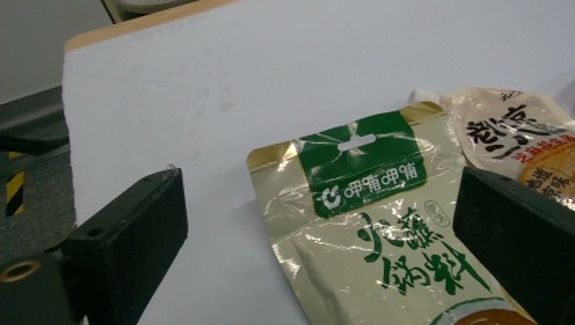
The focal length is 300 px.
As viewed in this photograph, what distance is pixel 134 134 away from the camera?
0.749ft

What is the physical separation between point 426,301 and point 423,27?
0.273m

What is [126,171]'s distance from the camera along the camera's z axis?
0.674ft

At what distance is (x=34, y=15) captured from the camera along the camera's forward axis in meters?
1.030

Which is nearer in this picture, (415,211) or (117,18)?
(415,211)

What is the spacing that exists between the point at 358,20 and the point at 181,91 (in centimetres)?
20.5

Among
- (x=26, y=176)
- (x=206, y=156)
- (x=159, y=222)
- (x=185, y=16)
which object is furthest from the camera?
(x=26, y=176)

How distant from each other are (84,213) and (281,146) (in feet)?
0.435

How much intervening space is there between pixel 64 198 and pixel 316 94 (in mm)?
1063

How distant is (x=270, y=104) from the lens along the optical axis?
241 millimetres

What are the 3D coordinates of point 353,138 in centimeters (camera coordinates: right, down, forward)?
(3.9, -1.4, 17.6)

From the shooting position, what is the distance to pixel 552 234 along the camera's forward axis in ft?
0.209

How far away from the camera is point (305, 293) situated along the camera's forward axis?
0.148m

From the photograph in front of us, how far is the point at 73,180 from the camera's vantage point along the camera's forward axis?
7.98 inches

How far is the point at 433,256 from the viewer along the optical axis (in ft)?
0.510

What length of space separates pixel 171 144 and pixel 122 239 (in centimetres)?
16.7

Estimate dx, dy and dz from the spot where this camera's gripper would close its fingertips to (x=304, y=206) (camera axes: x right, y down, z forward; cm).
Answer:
(0.0, 1.7, 5.0)

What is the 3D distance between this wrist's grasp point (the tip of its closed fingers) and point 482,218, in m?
0.056

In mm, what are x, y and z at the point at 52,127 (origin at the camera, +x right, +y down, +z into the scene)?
(-954, -140, 1180)

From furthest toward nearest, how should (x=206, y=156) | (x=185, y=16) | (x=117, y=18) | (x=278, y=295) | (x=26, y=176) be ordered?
(x=117, y=18) → (x=26, y=176) → (x=185, y=16) → (x=206, y=156) → (x=278, y=295)

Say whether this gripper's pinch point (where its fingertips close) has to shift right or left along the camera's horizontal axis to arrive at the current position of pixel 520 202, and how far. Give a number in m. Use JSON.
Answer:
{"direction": "right", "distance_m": 0.048}

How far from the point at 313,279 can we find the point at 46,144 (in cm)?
131.9

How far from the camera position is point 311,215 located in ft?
0.541

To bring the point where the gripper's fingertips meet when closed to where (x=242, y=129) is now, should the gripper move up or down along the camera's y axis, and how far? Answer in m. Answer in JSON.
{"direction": "up", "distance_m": 0.033}

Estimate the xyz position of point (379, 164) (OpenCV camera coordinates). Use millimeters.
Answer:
(54, 1, 176)

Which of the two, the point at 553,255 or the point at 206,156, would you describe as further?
the point at 206,156
